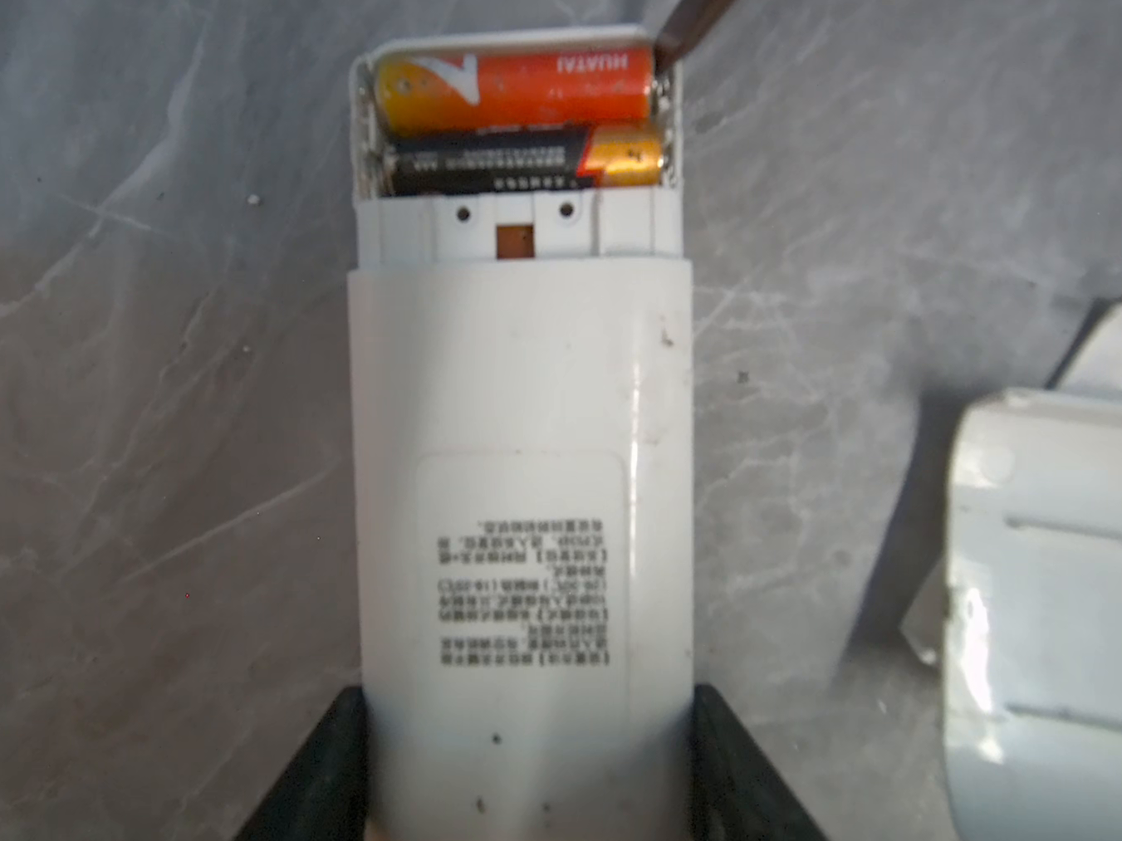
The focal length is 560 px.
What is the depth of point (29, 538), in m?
0.14
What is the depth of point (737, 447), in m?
0.10
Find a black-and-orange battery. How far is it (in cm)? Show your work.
Pixel: (608, 155)
Edges: (387, 169), (663, 152)
Apparent size = √((663 − 387)² + (169 − 152)²) = 277 px
True size ≈ 4.3 cm
Distance = focal length × true size ÷ apparent size = 560 × 4.3 ÷ 277 = 8.7 cm
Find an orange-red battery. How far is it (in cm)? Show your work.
Pixel: (442, 93)
Edges: (377, 95), (651, 85)
Apparent size = √((651 − 377)² + (95 − 85)²) = 274 px
True size ≈ 4.3 cm
Distance = focal length × true size ÷ apparent size = 560 × 4.3 ÷ 274 = 8.8 cm
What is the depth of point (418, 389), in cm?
8.5
